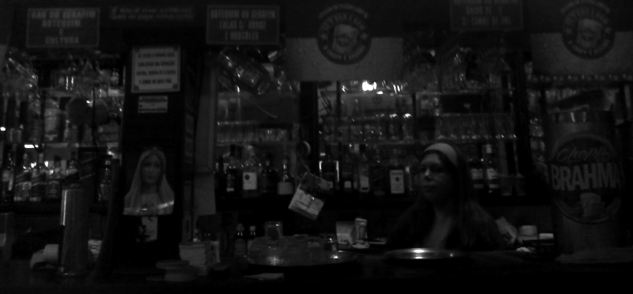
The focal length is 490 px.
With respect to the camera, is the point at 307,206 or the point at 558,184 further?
the point at 307,206

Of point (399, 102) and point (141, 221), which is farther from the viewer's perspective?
point (399, 102)

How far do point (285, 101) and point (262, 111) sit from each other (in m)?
0.19

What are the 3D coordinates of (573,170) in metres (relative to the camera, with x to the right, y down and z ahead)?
(0.61, 0.06, 1.16)

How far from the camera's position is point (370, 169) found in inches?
139

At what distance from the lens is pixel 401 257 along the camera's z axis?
4.23ft

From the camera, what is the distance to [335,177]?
3.49 metres

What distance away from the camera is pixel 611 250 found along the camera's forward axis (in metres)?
1.12

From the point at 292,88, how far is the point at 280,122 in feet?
0.90

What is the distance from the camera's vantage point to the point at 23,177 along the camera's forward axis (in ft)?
11.7

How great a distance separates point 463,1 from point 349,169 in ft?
6.06

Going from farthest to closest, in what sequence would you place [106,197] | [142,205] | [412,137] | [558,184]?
[412,137]
[106,197]
[142,205]
[558,184]

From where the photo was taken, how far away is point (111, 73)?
148 inches

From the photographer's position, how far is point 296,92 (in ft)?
12.0

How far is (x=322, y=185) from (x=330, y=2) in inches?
33.3

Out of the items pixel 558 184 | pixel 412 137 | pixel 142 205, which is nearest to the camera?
pixel 558 184

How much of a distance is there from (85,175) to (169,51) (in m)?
2.20

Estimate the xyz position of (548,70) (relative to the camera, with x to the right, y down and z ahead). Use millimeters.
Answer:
(905, -298, 1912)

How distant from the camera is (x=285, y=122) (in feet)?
12.1

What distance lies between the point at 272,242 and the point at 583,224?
2.59ft

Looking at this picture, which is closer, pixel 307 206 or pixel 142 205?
pixel 142 205

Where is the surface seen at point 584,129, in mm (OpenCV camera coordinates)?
(642, -42, 1173)

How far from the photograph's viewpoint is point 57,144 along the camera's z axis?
369cm
